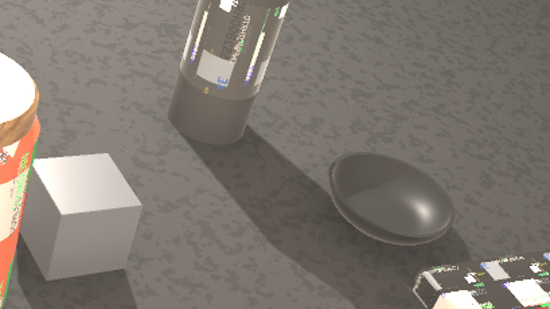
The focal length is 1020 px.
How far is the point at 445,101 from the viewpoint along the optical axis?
0.920 meters

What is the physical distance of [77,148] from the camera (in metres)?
0.693

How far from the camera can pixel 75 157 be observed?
0.599 m

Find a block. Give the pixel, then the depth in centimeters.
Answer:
[78,215], 56.0 centimeters

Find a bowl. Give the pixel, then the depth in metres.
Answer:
[389,199], 0.753 metres

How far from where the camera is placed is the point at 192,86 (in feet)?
2.388

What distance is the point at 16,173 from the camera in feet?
1.561

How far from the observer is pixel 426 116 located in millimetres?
886
